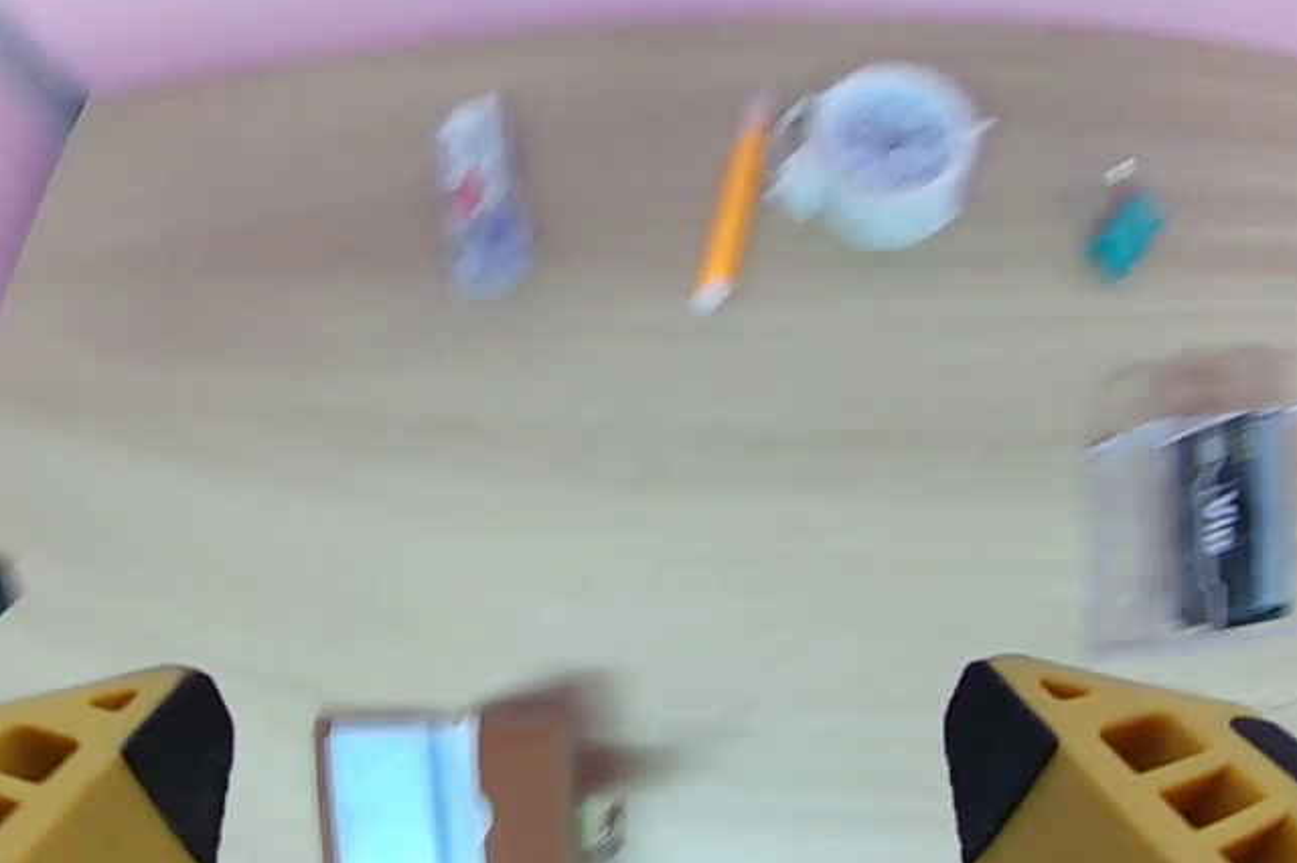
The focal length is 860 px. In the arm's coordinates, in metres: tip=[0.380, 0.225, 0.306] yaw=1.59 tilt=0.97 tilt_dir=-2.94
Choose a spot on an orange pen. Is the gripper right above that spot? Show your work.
Orange pen: at (742, 175)
Where the gripper would land: (757, 705)
Offset right in the picture ~ 0.014 m
Offset up in the picture ~ 0.276 m
Picture right, in the arm's axes = (cos(yaw), sin(yaw)) = (cos(1.59), sin(1.59)) = (-0.019, 1.000)
Picture up, in the arm's axes = (-sin(yaw), cos(yaw)) = (-1.000, -0.019)
Move = offset right * picture right + offset up * picture up = 0.014 * (-0.019, 1.000) + 0.276 * (-1.000, -0.019) = (-0.276, 0.009) m
New position = tip + move = (0.380, 0.225) + (-0.276, 0.009) = (0.104, 0.234) m
Length of the move = sqrt((-0.276)**2 + 0.009**2) = 0.276 m
Lined up (within 0.02 m)? 0.276 >= 0.02, so no
